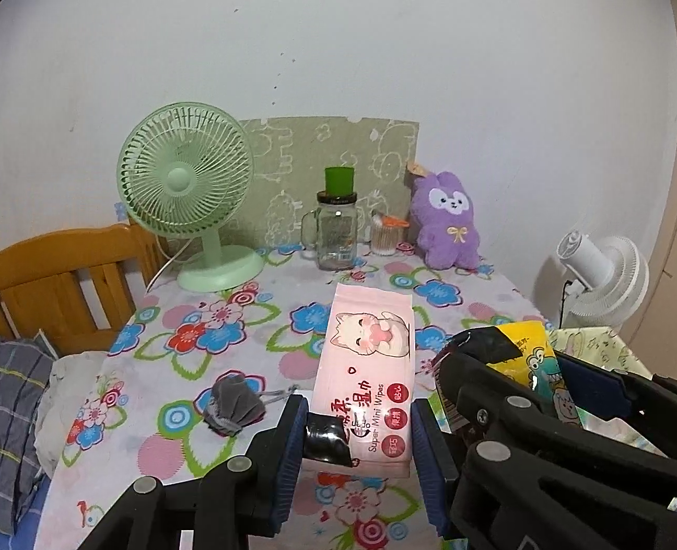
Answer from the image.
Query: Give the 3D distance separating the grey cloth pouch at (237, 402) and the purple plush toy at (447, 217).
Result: ~50.8 cm
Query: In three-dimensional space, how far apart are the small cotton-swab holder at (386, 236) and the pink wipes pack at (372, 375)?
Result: ~54.8 cm
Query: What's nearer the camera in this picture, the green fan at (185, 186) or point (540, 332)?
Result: point (540, 332)
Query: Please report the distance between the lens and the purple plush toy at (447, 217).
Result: ~60.3 cm
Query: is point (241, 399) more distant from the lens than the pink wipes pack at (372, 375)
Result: yep
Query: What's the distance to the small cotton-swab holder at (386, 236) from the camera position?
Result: ~64.9 cm
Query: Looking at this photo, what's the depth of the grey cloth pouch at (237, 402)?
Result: ~27.6 cm
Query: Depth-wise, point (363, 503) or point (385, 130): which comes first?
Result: point (363, 503)
